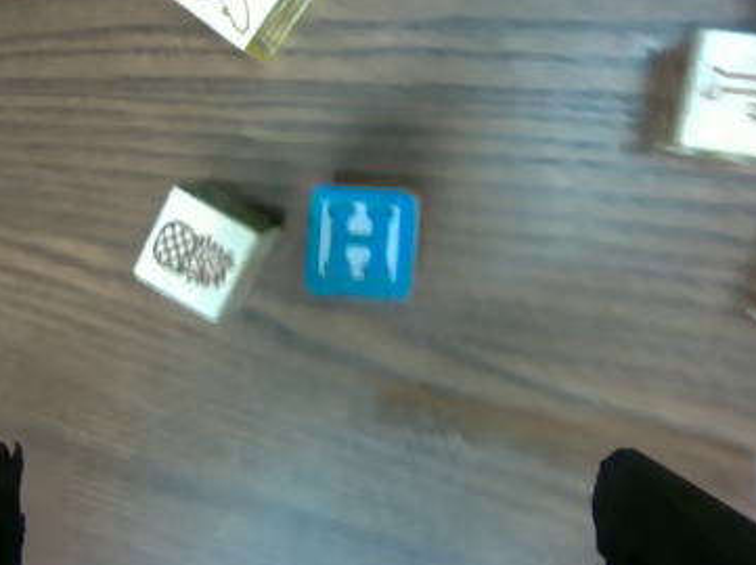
Prompt: What is the depth value of the blue H-marked wooden cube seen at <363, 245>?
Response: 19.0 cm

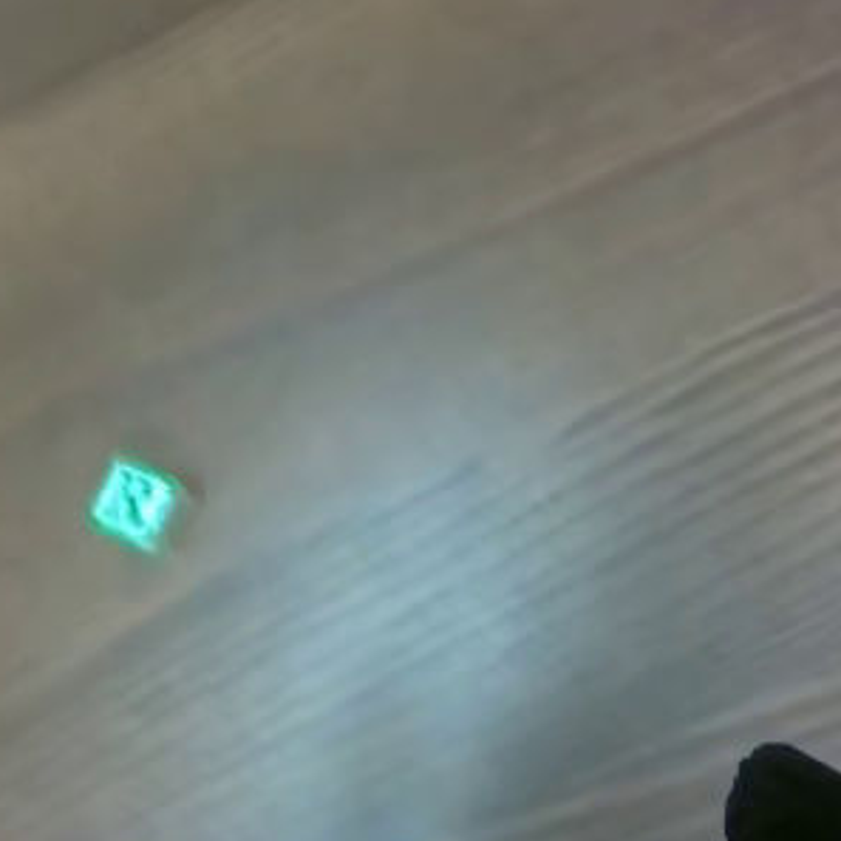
Prompt: What is the depth value of the green-marked cube seen at <137, 502>?
Response: 34.5 cm

